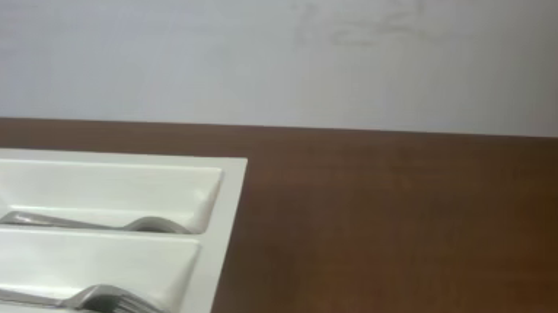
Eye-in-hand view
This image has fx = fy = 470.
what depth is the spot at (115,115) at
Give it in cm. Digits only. 63.0
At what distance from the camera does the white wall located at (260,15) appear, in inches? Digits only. 22.1
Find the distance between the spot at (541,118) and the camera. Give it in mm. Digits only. 598
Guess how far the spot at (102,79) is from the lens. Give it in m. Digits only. 0.608
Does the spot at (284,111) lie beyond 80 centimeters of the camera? No
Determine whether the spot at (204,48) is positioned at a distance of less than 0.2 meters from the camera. No
